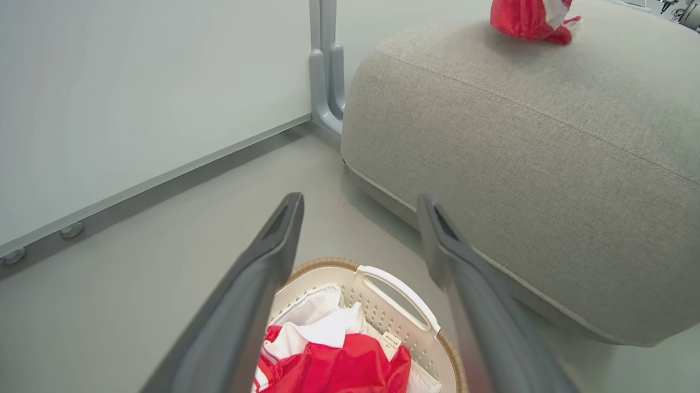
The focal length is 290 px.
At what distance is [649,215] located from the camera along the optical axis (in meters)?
0.266

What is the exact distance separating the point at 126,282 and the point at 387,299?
441 mm

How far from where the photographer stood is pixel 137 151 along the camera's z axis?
49.2 centimetres

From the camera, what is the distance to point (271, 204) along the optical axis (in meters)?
0.610

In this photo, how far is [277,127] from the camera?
691mm

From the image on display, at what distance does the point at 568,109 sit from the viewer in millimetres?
300

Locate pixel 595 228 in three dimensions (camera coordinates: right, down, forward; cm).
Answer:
(26.5, 3.5, 29.7)

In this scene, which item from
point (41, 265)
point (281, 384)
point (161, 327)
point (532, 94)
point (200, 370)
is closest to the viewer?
point (200, 370)

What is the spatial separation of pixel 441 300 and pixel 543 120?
1.056 ft

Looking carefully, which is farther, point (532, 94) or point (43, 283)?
point (43, 283)

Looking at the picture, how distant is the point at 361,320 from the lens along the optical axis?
36.6 cm

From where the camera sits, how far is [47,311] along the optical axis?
425 millimetres

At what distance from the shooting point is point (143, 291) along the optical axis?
46.2 centimetres

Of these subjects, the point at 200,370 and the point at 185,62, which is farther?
the point at 185,62

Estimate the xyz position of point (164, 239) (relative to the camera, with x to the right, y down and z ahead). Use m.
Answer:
(-0.350, 0.082, 0.533)

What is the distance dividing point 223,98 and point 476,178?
19.20 inches

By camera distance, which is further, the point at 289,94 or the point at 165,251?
the point at 289,94

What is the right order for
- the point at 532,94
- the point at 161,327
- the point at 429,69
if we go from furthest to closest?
the point at 161,327 → the point at 429,69 → the point at 532,94

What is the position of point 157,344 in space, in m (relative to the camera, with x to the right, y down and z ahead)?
(-0.282, 0.217, 0.411)

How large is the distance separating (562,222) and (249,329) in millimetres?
365

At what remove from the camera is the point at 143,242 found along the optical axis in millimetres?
527

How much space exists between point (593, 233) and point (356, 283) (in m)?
0.274

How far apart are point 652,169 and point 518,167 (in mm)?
120
